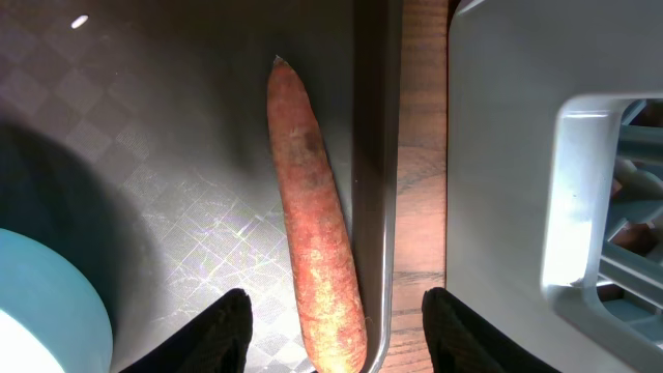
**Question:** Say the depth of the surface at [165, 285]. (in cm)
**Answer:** 14.2 cm

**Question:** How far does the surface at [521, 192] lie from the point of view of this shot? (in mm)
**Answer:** 108 mm

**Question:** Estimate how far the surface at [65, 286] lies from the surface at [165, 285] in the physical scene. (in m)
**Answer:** 0.035 m

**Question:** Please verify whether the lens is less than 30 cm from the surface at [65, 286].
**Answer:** Yes

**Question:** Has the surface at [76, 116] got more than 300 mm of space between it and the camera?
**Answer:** No

